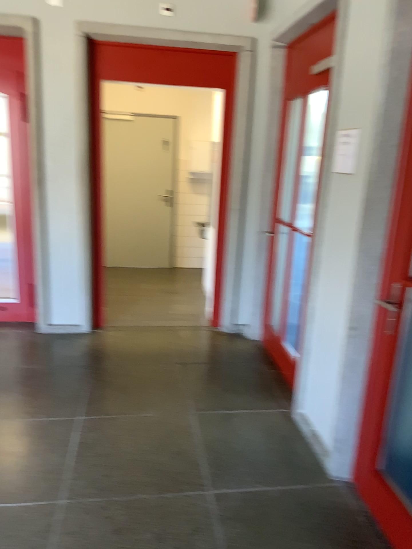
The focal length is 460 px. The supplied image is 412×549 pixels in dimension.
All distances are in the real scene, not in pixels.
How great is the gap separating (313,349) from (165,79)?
2.42 m

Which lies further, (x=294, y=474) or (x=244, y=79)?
(x=244, y=79)

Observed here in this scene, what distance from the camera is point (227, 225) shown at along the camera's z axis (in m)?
4.03

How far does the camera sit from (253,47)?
3625 millimetres

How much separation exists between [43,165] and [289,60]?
207cm

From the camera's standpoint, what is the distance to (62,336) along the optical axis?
3.86m

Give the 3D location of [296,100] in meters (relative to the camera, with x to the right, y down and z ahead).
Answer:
(0.64, -1.17, 3.19)

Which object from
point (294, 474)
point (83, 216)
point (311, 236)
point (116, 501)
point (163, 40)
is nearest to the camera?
point (116, 501)

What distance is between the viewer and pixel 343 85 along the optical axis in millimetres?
2318

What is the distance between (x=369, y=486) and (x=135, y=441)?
1.21m

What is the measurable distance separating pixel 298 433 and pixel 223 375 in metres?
0.81

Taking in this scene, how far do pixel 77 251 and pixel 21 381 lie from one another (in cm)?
120

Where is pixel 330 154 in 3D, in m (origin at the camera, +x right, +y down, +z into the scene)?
(0.68, -0.62, 2.45)

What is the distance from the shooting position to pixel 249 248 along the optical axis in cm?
397

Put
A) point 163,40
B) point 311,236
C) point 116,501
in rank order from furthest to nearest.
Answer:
point 163,40
point 311,236
point 116,501

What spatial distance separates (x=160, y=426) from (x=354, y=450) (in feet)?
3.53

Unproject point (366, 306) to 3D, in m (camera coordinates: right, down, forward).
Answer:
(0.74, 0.17, 2.08)

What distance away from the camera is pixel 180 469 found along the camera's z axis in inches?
90.5

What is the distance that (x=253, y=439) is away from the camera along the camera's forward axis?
8.42 feet

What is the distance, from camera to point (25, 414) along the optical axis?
2.71m

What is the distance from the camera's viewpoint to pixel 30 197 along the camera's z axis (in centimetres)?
388

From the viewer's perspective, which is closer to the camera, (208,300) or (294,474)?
(294,474)

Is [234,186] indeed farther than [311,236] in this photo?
Yes
